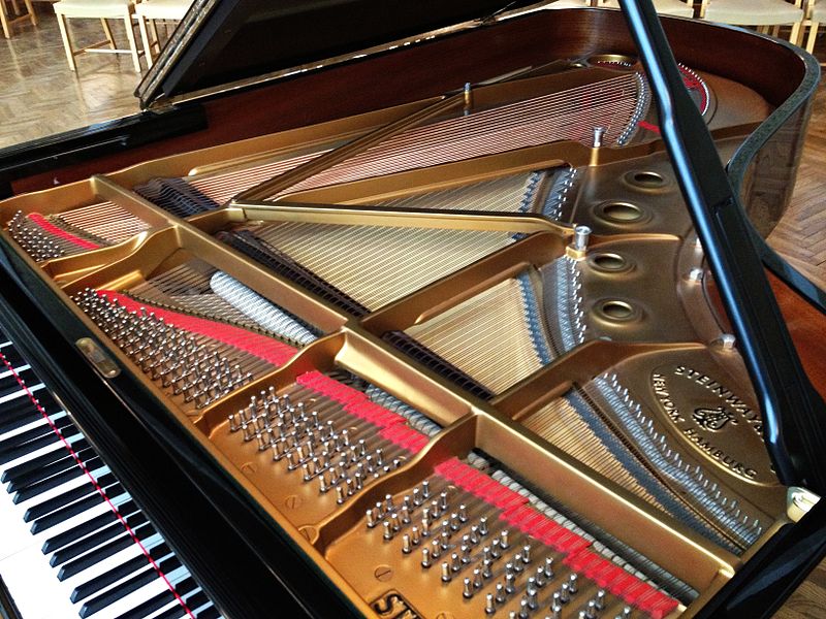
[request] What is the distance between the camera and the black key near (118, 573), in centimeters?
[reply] About 88.8 centimetres
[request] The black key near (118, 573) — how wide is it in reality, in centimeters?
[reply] About 0.9 centimetres
